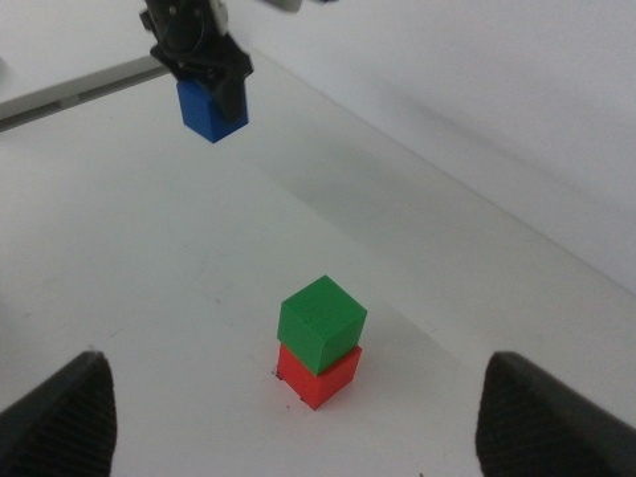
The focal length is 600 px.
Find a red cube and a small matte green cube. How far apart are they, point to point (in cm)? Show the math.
Red cube: pixel (316, 388), depth ≈ 50.7 cm
Small matte green cube: pixel (322, 316), depth ≈ 47.0 cm
Gap across the image ≈ 6.6 cm
Depth gap = 50.7 - 47.0 = 3.7 cm
Distance = sqrt(gap across the image^2 + depth gap^2) = sqrt(6.6^2 + 3.7^2) = 7.6 cm
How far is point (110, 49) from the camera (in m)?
0.890
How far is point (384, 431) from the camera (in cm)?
52.2
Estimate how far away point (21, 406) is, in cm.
9.1
